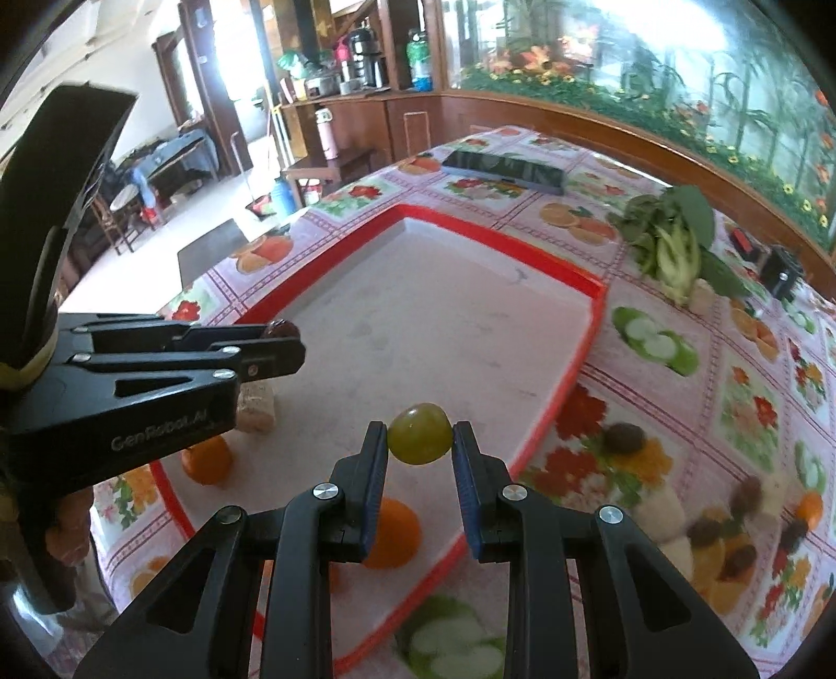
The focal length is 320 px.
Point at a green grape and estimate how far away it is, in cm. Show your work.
Pixel: (419, 432)
Endpoints: (406, 410), (432, 461)
Span in pixels = √((432 − 406)² + (461 − 410)²) = 57 px
Actual span ≈ 2.1 cm
Distance from the camera = focal length × actual span ÷ span in pixels = 320 × 2.1 ÷ 57 = 11.8 cm
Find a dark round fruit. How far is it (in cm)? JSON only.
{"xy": [622, 437], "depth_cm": 14.8}
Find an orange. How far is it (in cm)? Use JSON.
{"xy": [396, 545], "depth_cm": 11.7}
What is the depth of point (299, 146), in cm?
164.9
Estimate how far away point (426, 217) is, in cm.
27.2
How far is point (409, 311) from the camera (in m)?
0.231
